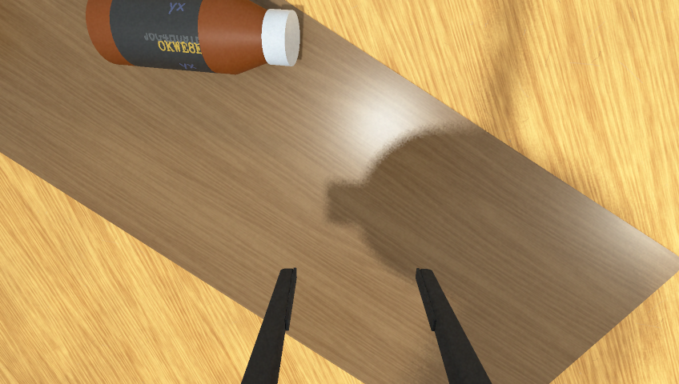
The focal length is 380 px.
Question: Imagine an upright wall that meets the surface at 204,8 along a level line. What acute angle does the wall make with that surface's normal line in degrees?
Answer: 30

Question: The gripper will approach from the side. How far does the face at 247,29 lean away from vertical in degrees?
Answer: 66

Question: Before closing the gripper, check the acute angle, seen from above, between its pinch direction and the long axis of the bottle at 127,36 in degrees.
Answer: 4

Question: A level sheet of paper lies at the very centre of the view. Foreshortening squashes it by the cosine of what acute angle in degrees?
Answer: 20

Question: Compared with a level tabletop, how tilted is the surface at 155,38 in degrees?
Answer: 15

